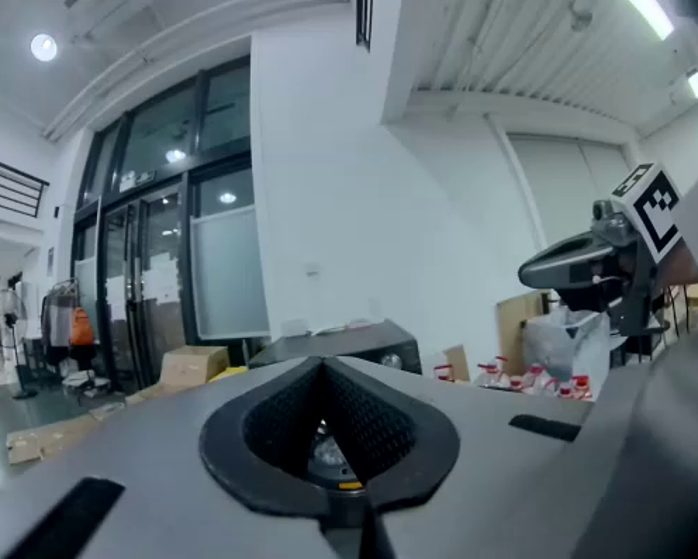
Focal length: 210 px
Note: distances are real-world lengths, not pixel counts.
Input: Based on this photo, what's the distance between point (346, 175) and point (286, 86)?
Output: Approximately 121 cm
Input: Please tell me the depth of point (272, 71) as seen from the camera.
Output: Approximately 154 cm
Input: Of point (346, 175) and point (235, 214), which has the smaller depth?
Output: Point (346, 175)
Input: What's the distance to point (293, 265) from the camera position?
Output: Approximately 154 cm
